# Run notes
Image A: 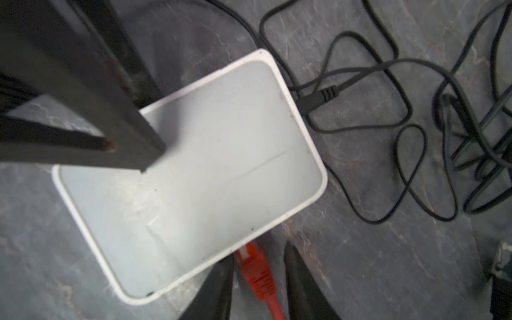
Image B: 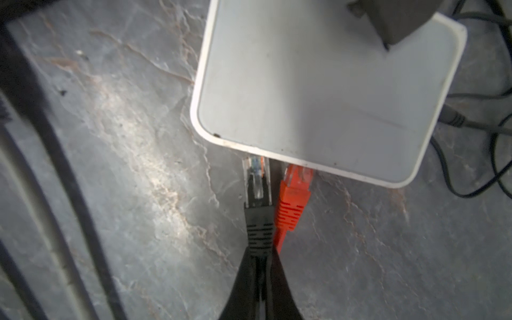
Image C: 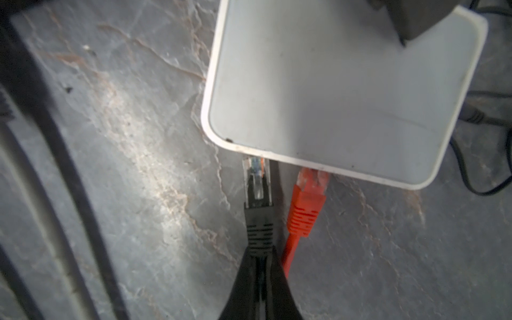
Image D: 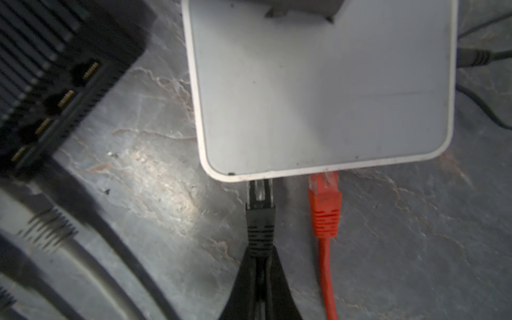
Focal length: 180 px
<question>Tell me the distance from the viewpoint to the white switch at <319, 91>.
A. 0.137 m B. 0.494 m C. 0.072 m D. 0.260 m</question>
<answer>C. 0.072 m</answer>
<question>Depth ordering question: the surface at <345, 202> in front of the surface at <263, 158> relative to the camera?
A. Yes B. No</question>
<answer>B. No</answer>
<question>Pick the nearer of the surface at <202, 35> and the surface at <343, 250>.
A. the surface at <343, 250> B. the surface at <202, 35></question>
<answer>B. the surface at <202, 35></answer>
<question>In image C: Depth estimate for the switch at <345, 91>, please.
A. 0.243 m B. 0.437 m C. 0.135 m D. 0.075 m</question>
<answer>D. 0.075 m</answer>
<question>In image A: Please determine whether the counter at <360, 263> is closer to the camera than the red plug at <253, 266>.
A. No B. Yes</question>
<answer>A. No</answer>
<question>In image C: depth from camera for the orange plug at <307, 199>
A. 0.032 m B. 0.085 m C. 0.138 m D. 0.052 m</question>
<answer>B. 0.085 m</answer>
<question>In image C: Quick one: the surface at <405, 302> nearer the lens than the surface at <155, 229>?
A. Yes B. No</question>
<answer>B. No</answer>
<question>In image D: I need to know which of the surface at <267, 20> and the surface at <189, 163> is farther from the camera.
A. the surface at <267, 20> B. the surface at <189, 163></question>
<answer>B. the surface at <189, 163></answer>
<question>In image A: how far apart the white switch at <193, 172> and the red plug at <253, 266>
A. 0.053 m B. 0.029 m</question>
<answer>A. 0.053 m</answer>
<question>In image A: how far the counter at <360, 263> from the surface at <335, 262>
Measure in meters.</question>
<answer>0.016 m</answer>
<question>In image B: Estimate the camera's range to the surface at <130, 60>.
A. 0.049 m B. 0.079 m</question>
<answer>B. 0.079 m</answer>
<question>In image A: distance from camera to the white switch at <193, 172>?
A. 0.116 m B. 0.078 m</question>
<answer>B. 0.078 m</answer>
